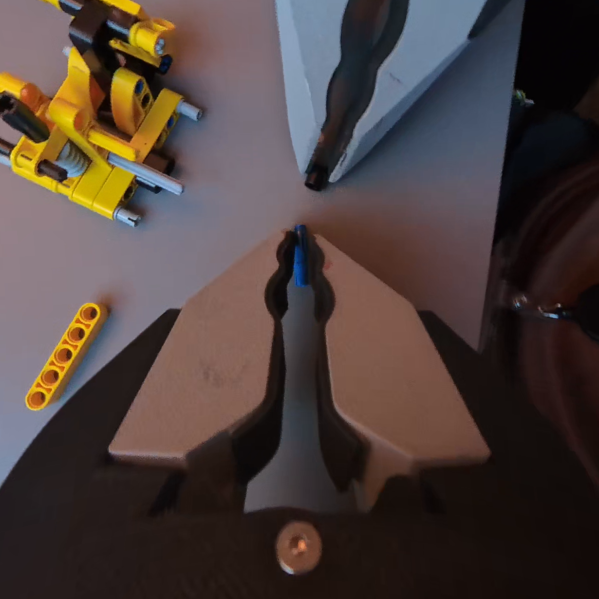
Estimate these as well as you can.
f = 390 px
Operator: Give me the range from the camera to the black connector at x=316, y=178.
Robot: approx. 14.9 centimetres
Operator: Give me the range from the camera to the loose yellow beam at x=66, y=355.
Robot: approx. 14.3 centimetres
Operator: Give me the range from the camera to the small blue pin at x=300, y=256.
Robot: approx. 12.8 centimetres
